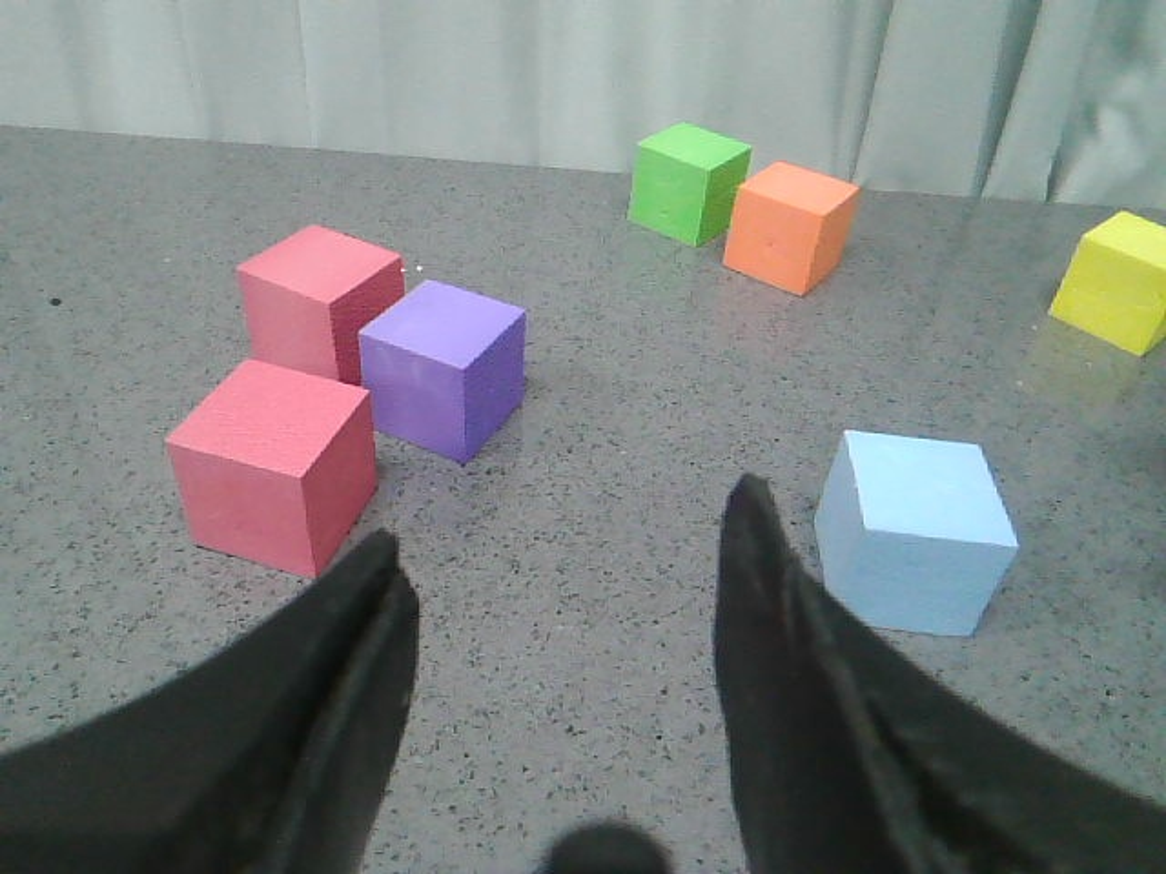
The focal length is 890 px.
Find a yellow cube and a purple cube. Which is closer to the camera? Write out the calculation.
Yellow cube: at (1112, 295), depth ≈ 56.5 cm
Purple cube: at (443, 350), depth ≈ 42.0 cm
Comparison: 42.0 < 56.5
Closer: purple cube
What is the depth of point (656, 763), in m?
0.33
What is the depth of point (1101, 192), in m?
0.74
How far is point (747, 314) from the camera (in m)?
0.58
